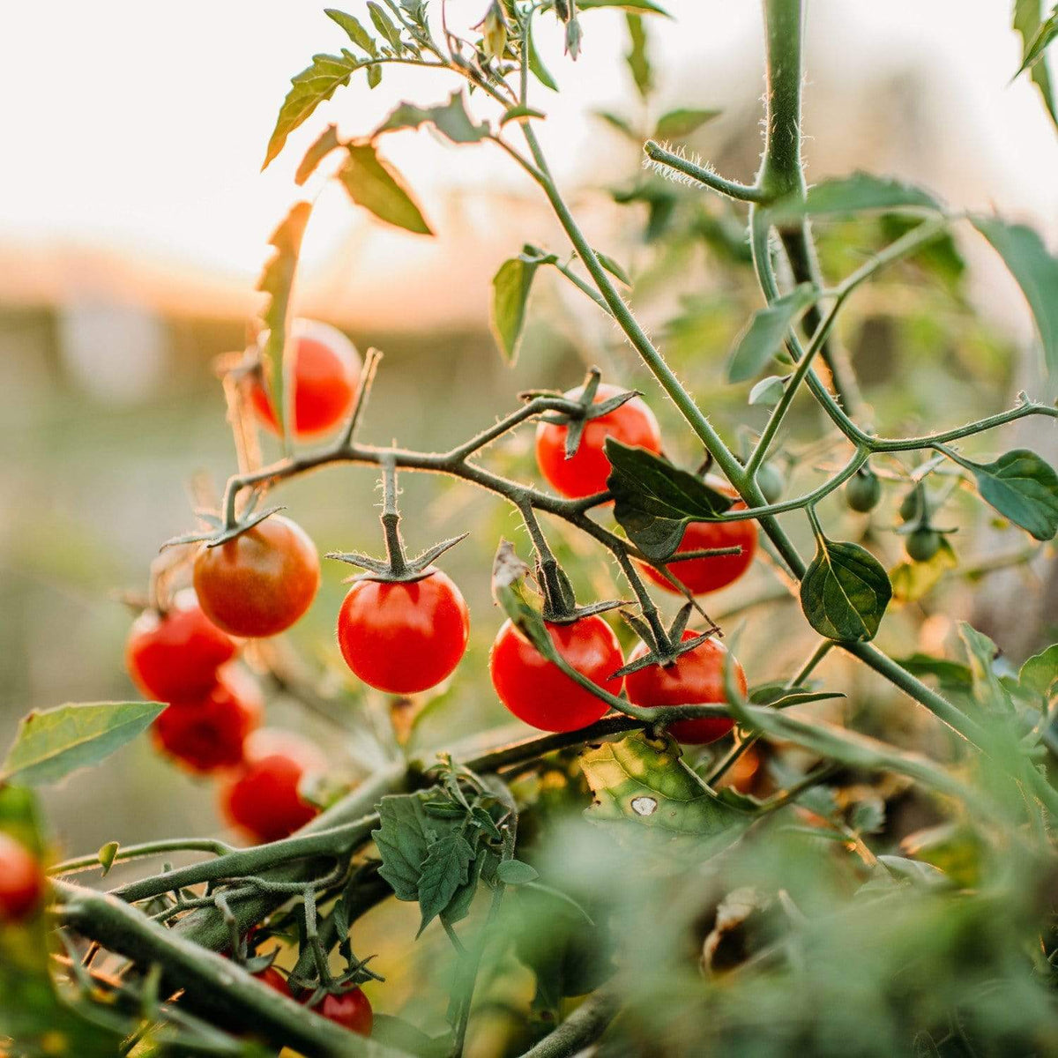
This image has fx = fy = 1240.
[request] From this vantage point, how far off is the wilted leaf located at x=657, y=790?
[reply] 24.2 centimeters
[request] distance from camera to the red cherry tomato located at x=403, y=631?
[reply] 26.0 centimeters
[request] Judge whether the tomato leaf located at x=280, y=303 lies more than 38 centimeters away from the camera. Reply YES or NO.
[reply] NO
